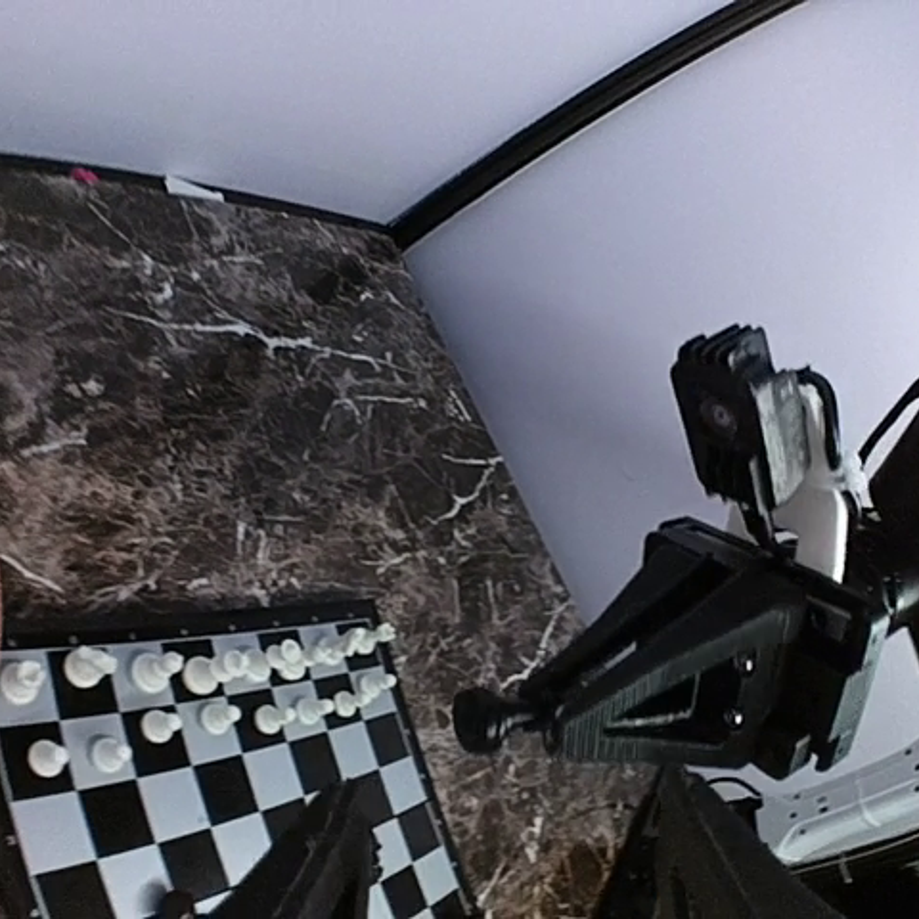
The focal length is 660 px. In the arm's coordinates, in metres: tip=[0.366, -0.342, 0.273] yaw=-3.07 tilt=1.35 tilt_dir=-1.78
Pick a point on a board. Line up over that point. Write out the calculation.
Board: at (90, 843)
Going straight down, the gripper lands at: (65, 854)
Error right in the picture: about 0.011 m
Error up in the picture: about 0.009 m
Picture right, in the arm's axes = (cos(yaw), sin(yaw)) = (cos(-3.07), sin(-3.07)) = (-0.997, -0.072)
Picture up, in the arm's axes = (-sin(yaw), cos(yaw)) = (0.072, -0.997)
Move = error right * picture right + error up * picture up = 0.011 * (-0.997, -0.072) + 0.009 * (0.072, -0.997) = (-0.010, -0.010) m
New position = tip + move = (0.366, -0.342) + (-0.010, -0.010) = (0.356, -0.352) m
Distance to move = sqrt((-0.010)^2 + (-0.010)^2) = 0.014 m
Lined up already (within 0.02 m)? 0.014 < 0.02, so yes
